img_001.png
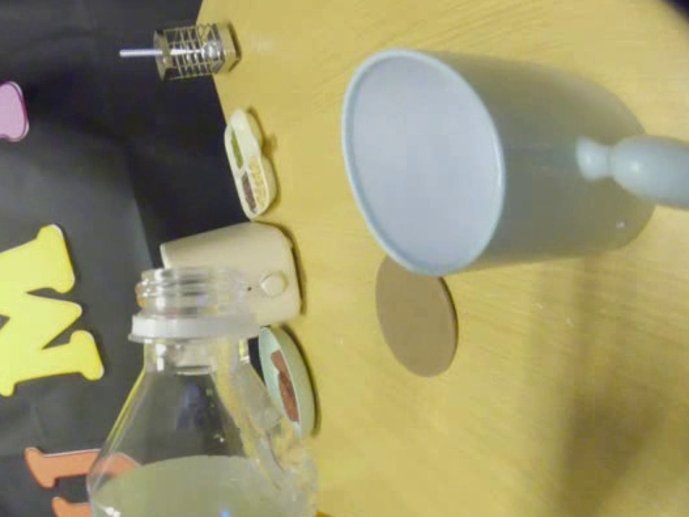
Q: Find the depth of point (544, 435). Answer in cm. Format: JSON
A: {"result_cm": 19.8}
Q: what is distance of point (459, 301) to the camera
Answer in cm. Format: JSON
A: {"result_cm": 26.9}
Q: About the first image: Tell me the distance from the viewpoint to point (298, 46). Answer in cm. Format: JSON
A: {"result_cm": 39.2}
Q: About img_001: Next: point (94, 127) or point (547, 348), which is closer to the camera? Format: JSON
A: {"result": "point (547, 348)"}
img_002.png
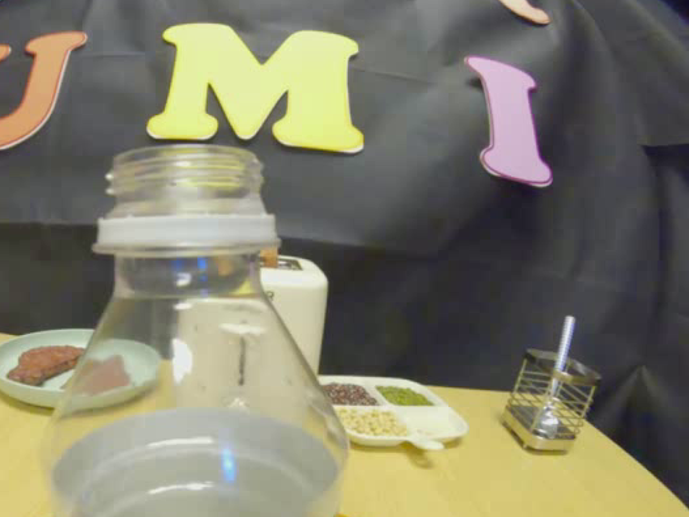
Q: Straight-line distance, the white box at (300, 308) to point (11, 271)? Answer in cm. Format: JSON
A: {"result_cm": 53.1}
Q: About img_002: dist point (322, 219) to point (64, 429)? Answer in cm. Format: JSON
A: {"result_cm": 57.0}
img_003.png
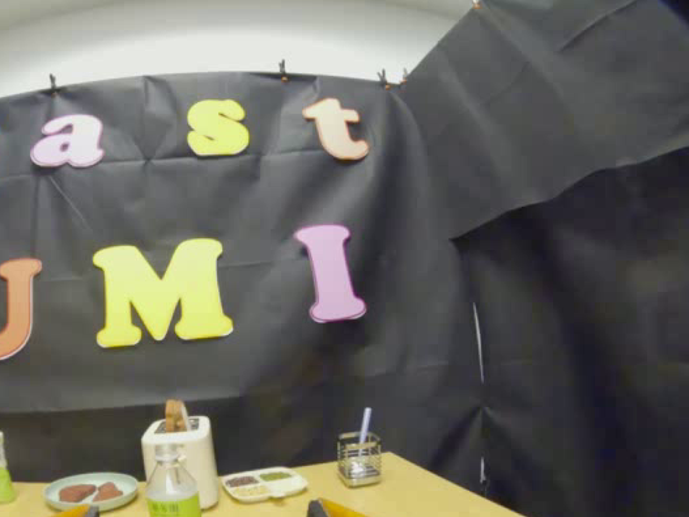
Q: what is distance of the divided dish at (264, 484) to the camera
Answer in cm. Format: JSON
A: {"result_cm": 66.9}
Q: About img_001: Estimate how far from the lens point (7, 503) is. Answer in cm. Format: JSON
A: {"result_cm": 62.0}
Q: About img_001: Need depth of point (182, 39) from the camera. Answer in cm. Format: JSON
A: {"result_cm": 46.9}
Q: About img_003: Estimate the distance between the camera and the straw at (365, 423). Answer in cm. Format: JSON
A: {"result_cm": 79.5}
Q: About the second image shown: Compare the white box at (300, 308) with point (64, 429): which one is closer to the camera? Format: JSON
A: {"result": "point (64, 429)"}
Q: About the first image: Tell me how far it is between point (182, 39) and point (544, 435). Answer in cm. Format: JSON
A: {"result_cm": 60.7}
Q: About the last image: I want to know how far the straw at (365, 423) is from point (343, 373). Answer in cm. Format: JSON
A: {"result_cm": 26.6}
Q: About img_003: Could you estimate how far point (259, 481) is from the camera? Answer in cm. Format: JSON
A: {"result_cm": 69.2}
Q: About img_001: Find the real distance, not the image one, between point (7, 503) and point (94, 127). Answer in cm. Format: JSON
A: {"result_cm": 106.8}
